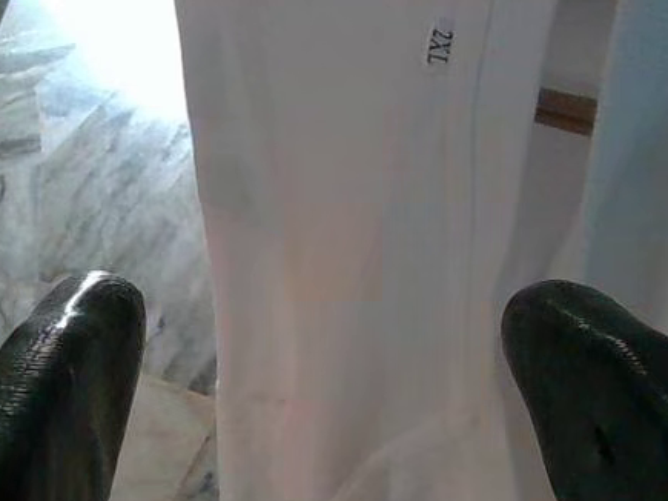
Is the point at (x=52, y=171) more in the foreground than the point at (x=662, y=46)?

Nope.

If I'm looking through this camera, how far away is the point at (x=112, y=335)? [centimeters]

8.1 cm.

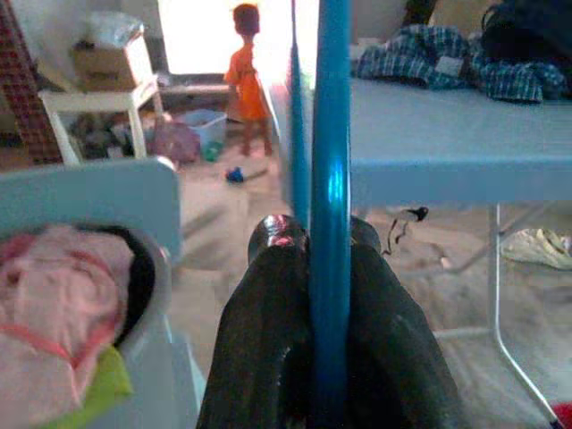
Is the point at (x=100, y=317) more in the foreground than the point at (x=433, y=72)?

Yep.

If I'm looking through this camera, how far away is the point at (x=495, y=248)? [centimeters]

86.0 cm.

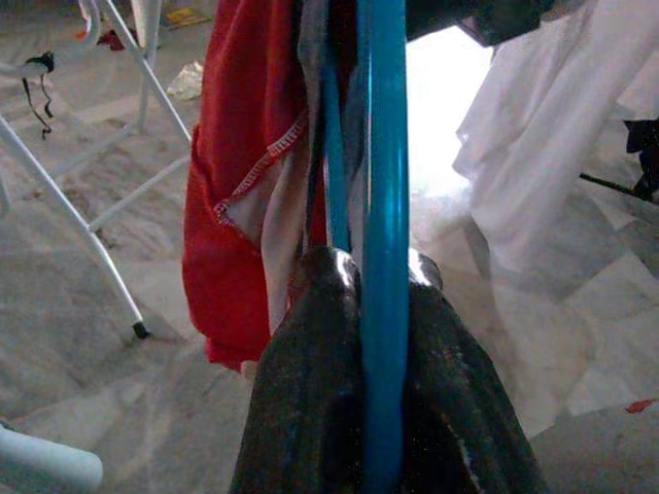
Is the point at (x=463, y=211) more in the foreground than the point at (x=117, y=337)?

Nope.

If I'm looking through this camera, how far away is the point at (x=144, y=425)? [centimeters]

75.0 cm.

